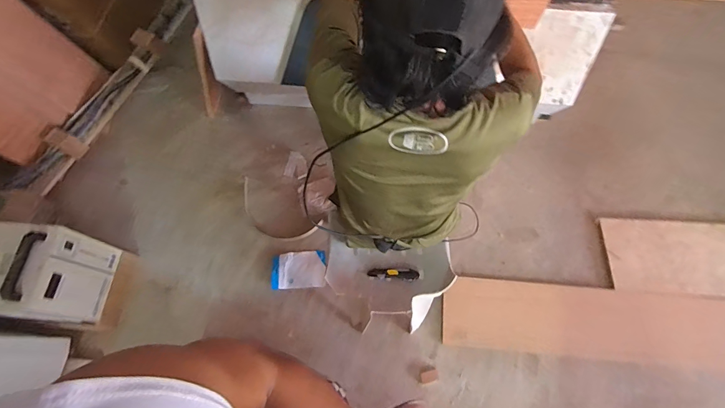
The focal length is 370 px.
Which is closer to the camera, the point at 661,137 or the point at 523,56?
the point at 523,56

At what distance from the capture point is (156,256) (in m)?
1.63

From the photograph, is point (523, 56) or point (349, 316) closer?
point (523, 56)

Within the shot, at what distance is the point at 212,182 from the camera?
1.72m

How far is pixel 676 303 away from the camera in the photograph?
55.87 inches

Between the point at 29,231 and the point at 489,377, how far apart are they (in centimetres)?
163.1

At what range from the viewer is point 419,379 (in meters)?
1.38

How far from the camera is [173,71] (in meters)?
1.83

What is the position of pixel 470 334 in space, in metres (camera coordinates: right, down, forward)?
(0.421, 0.510, 1.425)

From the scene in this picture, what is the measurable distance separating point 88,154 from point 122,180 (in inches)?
7.46

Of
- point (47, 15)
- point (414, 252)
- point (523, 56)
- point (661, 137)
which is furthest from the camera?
point (661, 137)

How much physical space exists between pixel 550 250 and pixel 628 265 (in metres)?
0.31

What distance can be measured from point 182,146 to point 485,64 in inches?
64.20

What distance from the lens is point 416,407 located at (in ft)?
3.90

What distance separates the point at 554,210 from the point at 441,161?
1.14 meters

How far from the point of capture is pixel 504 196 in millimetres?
1590

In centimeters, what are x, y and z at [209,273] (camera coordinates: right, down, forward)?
(-66.3, 30.2, 160.1)

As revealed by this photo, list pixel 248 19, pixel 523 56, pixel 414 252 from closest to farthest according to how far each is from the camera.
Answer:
1. pixel 523 56
2. pixel 414 252
3. pixel 248 19

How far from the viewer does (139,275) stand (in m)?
1.61

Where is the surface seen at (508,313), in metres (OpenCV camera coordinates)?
(0.571, 0.429, 1.428)

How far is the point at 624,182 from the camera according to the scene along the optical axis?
172.1 cm

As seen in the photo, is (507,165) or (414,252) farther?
(507,165)

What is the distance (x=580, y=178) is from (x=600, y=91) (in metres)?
0.57
